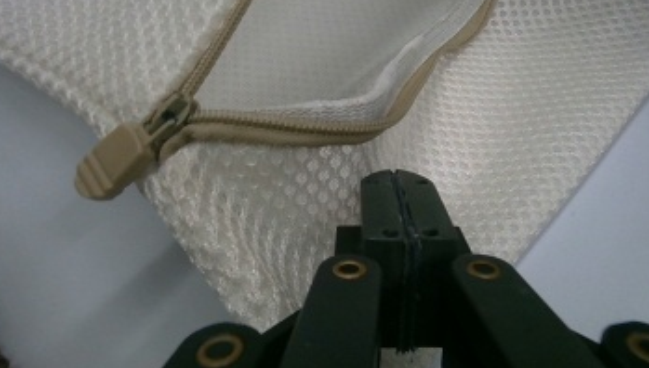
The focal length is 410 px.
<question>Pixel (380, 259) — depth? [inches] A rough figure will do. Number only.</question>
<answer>3</answer>
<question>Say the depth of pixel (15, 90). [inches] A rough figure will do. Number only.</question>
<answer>5</answer>
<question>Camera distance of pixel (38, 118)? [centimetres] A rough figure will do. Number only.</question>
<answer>13</answer>
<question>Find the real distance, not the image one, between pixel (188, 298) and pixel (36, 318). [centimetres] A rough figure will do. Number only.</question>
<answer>4</answer>
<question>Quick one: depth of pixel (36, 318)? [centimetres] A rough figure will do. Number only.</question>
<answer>10</answer>
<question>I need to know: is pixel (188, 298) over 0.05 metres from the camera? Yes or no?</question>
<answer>Yes</answer>
